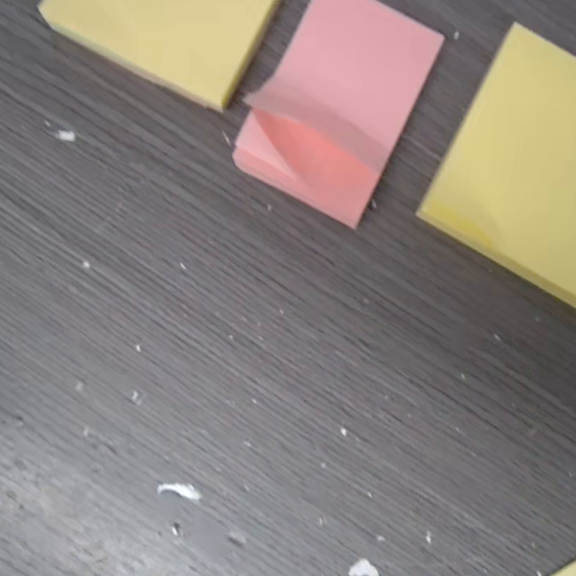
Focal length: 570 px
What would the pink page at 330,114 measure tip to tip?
Approximately 7.9 centimeters.
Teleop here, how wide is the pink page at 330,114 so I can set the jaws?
About 5.2 centimeters, judging by the image.
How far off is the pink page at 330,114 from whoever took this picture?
Approximately 21.0 centimeters.
